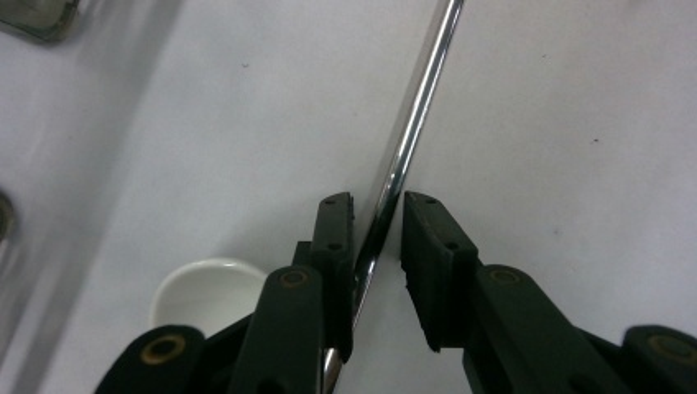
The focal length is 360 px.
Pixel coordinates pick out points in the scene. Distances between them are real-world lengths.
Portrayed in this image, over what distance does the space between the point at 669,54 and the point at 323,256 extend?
122 mm

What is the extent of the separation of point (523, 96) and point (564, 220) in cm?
4.1

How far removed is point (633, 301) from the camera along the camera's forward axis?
11.3cm

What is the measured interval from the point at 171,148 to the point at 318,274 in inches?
2.62

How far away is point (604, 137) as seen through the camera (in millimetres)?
109

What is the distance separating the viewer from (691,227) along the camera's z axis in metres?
0.111

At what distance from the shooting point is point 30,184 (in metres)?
0.105

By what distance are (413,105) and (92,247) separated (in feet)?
0.348

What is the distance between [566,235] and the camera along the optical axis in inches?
4.36

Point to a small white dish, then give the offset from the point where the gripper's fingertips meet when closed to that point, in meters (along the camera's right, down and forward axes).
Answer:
(206,291), offset (-0.046, 0.018, -0.022)

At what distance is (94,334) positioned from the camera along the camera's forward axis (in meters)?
0.109

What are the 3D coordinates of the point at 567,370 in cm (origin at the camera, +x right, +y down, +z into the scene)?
(2.9, 2.3, 4.6)

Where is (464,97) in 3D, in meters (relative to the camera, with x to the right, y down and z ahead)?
(0.035, -0.030, 0.107)

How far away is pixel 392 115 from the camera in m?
0.106

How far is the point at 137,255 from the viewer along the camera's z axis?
0.354ft

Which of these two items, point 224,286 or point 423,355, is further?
point 423,355
